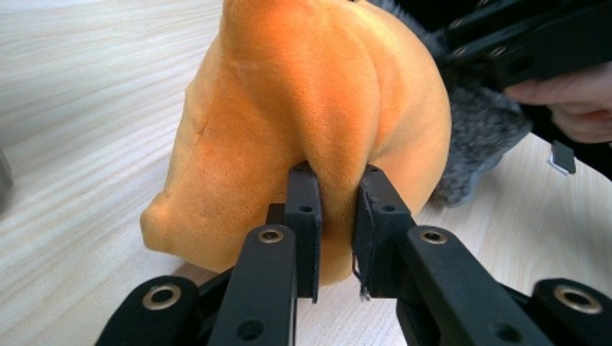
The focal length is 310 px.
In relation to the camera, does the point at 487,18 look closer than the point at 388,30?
No

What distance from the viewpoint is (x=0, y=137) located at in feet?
0.553

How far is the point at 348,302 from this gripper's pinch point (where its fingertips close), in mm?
76

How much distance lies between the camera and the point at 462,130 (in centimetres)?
20.4

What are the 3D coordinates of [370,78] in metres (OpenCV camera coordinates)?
(0.019, -0.028, 0.093)

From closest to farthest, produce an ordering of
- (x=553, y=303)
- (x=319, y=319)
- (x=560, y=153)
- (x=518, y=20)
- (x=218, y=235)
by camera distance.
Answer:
(x=553, y=303)
(x=218, y=235)
(x=319, y=319)
(x=518, y=20)
(x=560, y=153)

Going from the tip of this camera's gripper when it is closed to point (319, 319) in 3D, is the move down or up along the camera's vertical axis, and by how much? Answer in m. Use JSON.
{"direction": "down", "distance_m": 0.063}

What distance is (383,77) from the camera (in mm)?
113

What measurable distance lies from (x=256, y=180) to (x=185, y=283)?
0.153ft

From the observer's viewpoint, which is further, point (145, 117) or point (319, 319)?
point (145, 117)

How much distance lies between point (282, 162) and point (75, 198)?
4.86 inches

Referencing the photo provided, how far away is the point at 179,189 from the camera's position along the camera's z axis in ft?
0.353

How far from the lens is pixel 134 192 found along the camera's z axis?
6.65 inches

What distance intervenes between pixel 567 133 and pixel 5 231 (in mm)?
312

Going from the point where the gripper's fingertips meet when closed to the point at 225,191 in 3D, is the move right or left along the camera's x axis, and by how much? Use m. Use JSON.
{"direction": "left", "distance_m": 0.036}

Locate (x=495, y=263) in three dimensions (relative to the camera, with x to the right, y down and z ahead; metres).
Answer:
(0.124, 0.059, 0.204)

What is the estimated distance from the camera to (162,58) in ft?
0.822

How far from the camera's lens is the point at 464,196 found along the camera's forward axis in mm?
216

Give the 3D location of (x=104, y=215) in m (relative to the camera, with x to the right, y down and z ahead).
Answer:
(-0.101, 0.021, 0.156)

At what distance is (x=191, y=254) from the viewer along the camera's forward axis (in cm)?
11.2

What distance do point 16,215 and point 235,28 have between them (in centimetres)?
14.3

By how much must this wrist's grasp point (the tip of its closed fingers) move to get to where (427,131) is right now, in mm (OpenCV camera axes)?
(36, -23, 4)

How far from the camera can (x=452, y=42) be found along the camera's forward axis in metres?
0.200

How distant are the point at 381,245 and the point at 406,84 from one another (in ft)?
0.215

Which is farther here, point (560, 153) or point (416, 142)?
point (560, 153)

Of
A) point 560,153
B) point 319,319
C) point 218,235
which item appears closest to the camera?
point 218,235

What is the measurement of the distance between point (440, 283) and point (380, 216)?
0.023 metres
